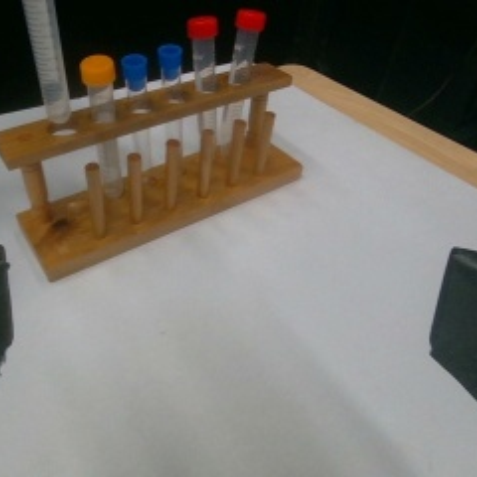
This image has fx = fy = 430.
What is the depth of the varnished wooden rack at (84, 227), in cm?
33.4
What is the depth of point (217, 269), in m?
0.31
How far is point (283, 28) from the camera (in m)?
1.47
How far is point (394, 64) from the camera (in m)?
1.39
